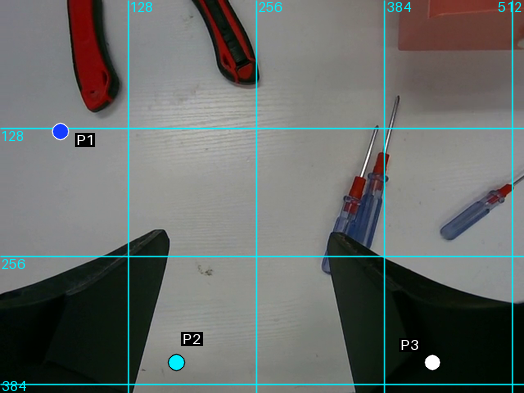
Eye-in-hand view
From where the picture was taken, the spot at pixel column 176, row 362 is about 13 in away.
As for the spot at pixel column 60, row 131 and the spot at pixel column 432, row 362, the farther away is the spot at pixel column 60, row 131.
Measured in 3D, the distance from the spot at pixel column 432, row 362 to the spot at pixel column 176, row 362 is 13 in.
